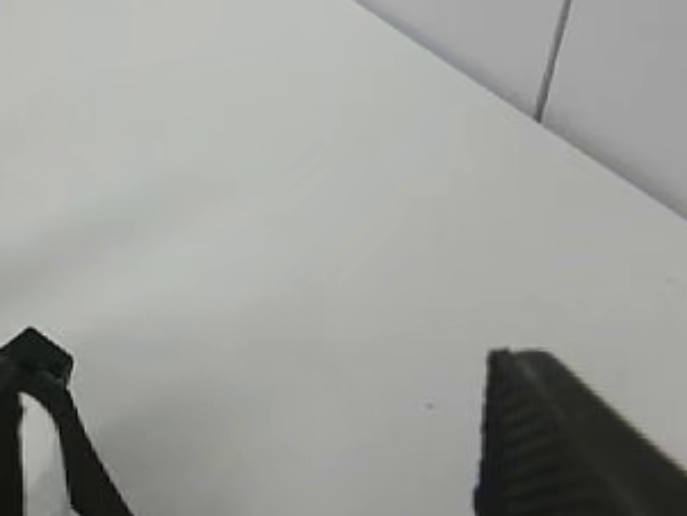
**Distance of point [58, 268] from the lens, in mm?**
It's 516 mm away.

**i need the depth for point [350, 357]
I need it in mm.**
487 mm.

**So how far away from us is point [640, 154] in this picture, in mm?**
About 609 mm.

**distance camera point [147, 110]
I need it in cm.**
Approximately 62.4 cm.

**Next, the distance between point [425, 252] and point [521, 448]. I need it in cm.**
It's about 44.0 cm.

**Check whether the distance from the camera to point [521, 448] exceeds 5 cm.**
Yes.

